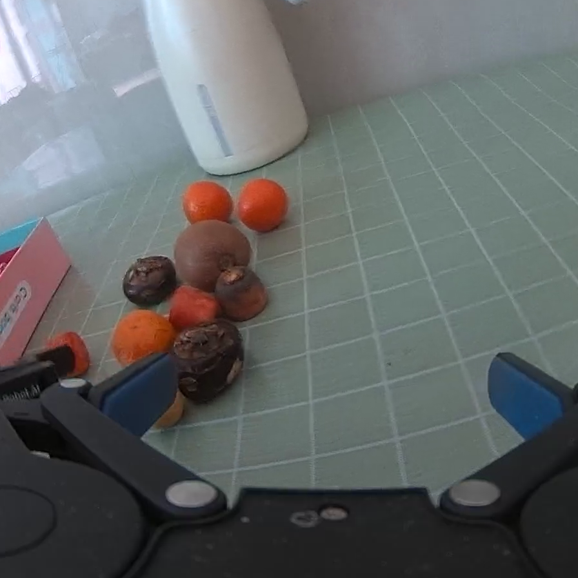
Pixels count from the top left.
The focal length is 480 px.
closest to lens, the brown kiwi at pixel (208, 248) or the white thermos jug:
The brown kiwi.
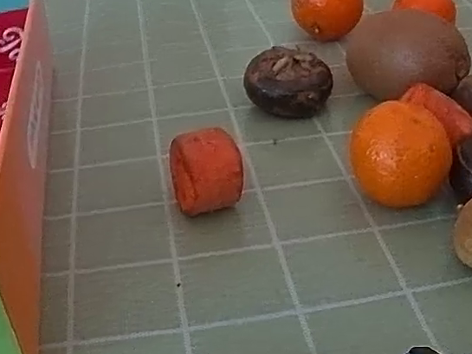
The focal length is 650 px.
closest to lens, the brown kiwi at pixel (397, 49) or the orange carrot chunk at pixel (204, 158):
The orange carrot chunk.
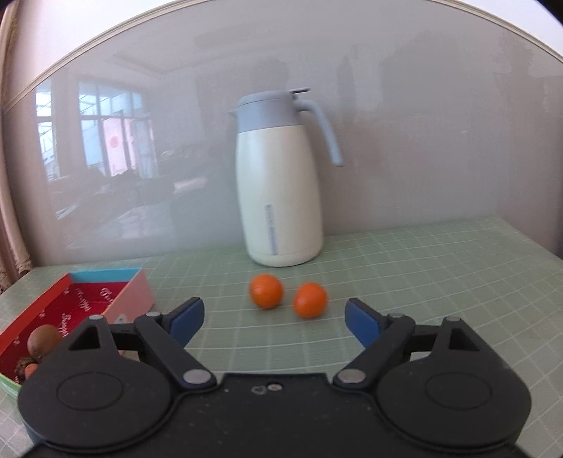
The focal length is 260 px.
closest to lens, the white jug or the orange at pixel (266, 290):
The orange.
